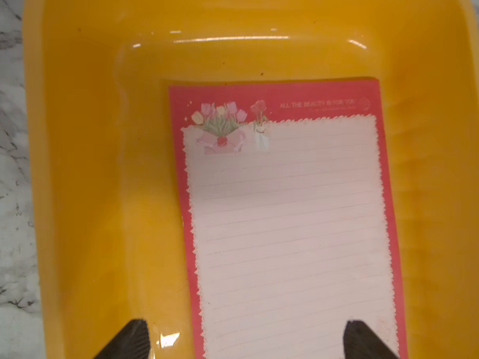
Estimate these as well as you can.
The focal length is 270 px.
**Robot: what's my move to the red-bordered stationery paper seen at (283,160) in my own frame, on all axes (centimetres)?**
3.0 to the right, 0.9 up, 12.2 forward

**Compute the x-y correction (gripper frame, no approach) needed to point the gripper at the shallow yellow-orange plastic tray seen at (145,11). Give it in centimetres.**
6.0 to the left, 10.0 up

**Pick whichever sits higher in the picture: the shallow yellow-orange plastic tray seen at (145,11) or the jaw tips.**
the shallow yellow-orange plastic tray seen at (145,11)

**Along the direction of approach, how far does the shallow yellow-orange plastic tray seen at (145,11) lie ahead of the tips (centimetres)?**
12.8

